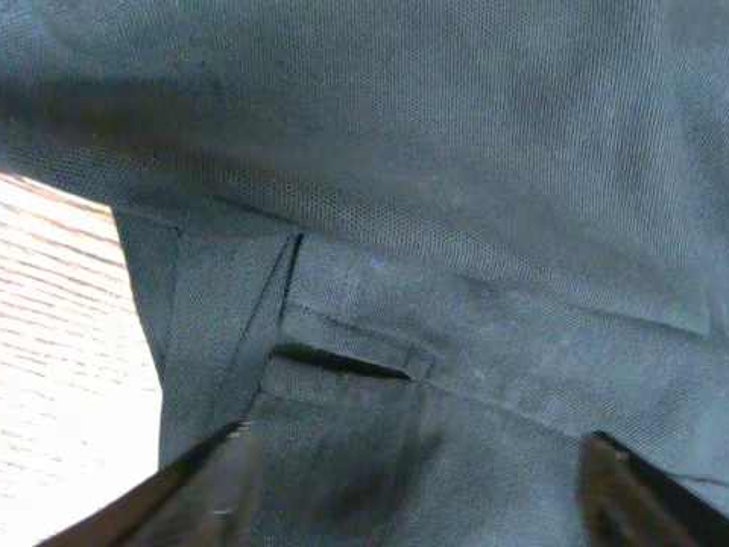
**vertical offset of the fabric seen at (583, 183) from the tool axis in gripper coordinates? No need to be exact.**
up by 36 millimeters

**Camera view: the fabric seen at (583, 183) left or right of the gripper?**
right

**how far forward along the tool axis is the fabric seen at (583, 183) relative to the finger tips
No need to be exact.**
roughly 61 millimeters

